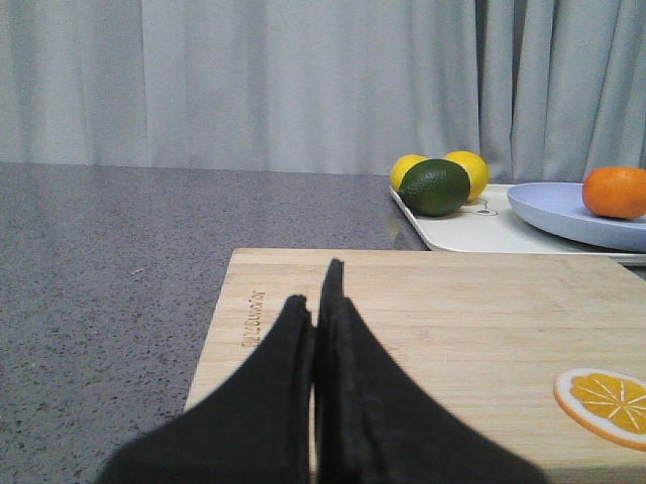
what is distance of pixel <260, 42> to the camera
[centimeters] Approximately 72.8 centimeters.
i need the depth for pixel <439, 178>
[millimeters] Looks like 553 millimeters.
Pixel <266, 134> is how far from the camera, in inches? 30.4 inches.
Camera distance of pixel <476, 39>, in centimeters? Roughly 74.2 centimeters from the viewpoint.
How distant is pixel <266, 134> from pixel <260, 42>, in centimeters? That's roughly 13.4 centimeters.
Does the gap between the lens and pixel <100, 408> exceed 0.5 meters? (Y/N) N
